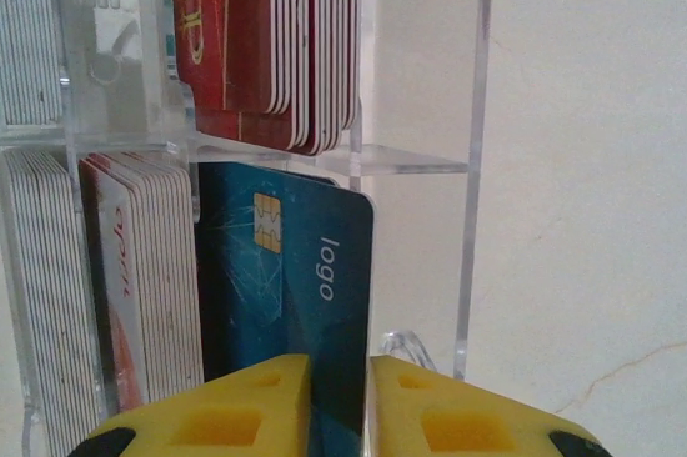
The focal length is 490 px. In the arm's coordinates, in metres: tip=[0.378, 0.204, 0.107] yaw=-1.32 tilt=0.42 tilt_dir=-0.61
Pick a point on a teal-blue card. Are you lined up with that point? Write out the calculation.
Teal-blue card: at (292, 266)
Going straight down, the gripper lands at: (340, 378)
Offset right in the image ≈ -0.008 m
Offset up in the image ≈ 0.024 m
Image right, in the arm's axes = (cos(yaw), sin(yaw)) = (cos(-1.32), sin(-1.32)) = (0.248, -0.969)
Image up, in the arm's axes = (-sin(yaw), cos(yaw)) = (0.969, 0.248)
Move = offset right × image right + offset up × image up = -0.008 × (0.248, -0.969) + 0.024 × (0.969, 0.248) = (0.021, 0.014) m
Target = tip + move = (0.378, 0.204) + (0.021, 0.014) = (0.399, 0.218) m
Length of the move = √(0.021² + 0.014²) = 0.025 m
Lined up (within 0.02 m)? 0.025 ≥ 0.02, so no
